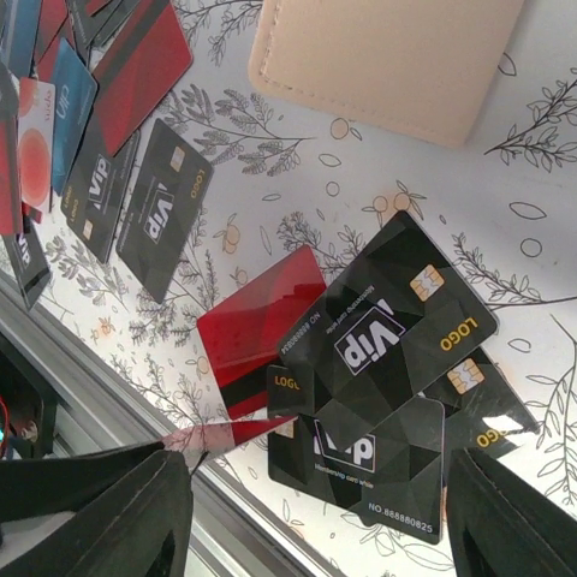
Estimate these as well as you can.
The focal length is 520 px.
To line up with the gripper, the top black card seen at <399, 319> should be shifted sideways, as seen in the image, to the left.
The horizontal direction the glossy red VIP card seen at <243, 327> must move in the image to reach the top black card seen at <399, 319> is right.
